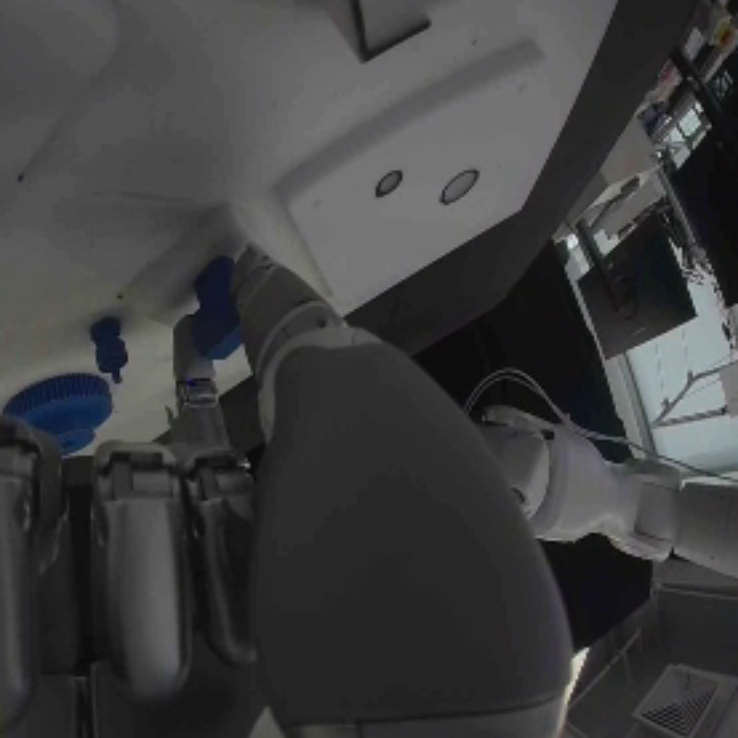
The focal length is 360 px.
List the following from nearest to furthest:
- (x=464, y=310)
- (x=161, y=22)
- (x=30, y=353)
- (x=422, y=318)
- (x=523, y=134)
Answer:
1. (x=161, y=22)
2. (x=30, y=353)
3. (x=523, y=134)
4. (x=422, y=318)
5. (x=464, y=310)

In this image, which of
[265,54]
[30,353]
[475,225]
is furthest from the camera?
[475,225]

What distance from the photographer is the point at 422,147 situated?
13.6 centimetres

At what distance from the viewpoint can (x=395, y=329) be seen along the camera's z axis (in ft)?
1.360

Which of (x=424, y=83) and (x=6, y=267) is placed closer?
(x=6, y=267)

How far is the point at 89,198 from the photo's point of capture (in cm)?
7.3

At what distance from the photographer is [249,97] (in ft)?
0.275

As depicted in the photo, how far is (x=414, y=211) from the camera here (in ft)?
0.587

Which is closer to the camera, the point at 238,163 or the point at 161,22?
the point at 161,22

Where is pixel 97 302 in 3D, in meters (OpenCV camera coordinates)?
(-0.100, -0.023, 0.108)

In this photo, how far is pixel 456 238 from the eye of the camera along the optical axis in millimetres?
254

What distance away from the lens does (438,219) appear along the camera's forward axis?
0.666 feet

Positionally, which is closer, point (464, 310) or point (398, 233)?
point (398, 233)

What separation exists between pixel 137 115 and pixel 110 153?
1.1 centimetres

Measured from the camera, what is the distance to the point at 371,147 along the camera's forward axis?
0.123 m

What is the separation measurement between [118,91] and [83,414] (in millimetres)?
140

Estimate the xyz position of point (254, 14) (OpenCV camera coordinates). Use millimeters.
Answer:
(-22, -67, 66)

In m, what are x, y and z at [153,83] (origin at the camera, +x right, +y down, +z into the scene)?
(-0.045, -0.055, 0.063)

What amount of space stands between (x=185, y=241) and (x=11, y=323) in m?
0.069

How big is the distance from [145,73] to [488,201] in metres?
0.206

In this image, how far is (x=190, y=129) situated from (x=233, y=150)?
0.054 feet

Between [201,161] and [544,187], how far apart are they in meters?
0.266

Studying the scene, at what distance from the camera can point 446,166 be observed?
156mm
